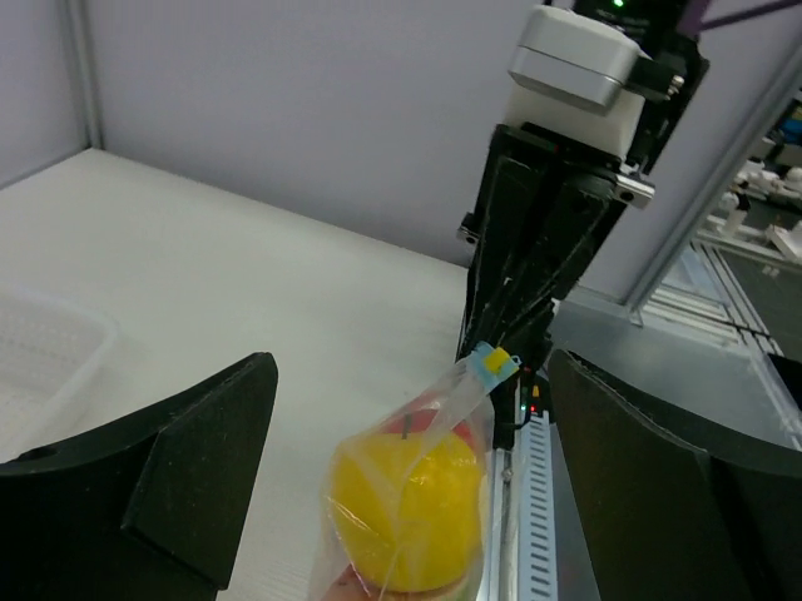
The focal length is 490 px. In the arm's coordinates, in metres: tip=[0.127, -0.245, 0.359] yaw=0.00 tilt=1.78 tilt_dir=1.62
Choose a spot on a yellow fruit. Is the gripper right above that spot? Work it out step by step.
Yellow fruit: pixel (402, 495)
Going straight down, the gripper lands at: (359, 529)
Gap right in the image ≈ 0.016 m
Gap up in the image ≈ 0.007 m
Image right, in the arm's axes = (cos(yaw), sin(yaw)) = (cos(0.00), sin(0.00)) = (1.000, 0.000)
Image up, in the arm's axes = (-sin(yaw), cos(yaw)) = (0.000, 1.000)
Move = gap right × image right + gap up × image up = 0.016 × (1.000, 0.000) + 0.007 × (0.000, 1.000) = (0.016, 0.007) m
Target = tip + move = (0.127, -0.245) + (0.016, 0.007) = (0.143, -0.238) m
Distance to move = √(0.016² + 0.007²) = 0.017 m
Lined up (within 0.02 m)? 0.017 < 0.02, so yes
